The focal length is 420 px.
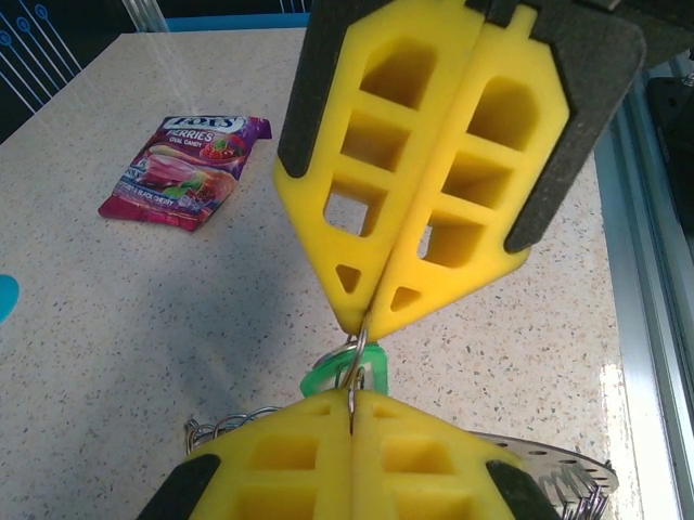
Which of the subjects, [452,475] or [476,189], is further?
[476,189]

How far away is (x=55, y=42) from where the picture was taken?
1.975ft

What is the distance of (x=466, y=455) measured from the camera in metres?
0.07

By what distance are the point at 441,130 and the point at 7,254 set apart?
0.50m

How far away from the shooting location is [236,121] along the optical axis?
0.45 meters

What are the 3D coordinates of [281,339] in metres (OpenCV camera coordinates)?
(-0.049, 0.060, 0.316)

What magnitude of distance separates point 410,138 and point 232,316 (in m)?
0.29

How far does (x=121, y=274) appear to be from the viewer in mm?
378

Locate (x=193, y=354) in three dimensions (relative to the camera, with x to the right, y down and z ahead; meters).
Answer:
(-0.116, 0.072, 0.319)

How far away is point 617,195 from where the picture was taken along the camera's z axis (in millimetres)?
359

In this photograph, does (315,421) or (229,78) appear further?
(229,78)

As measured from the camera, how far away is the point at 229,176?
1.379 feet

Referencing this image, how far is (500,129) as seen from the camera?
0.08 meters

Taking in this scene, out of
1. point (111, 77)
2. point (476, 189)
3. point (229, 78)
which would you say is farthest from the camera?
point (111, 77)

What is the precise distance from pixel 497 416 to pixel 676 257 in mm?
189

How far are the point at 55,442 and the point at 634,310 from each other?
0.42 metres

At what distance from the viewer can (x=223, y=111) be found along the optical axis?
519 mm
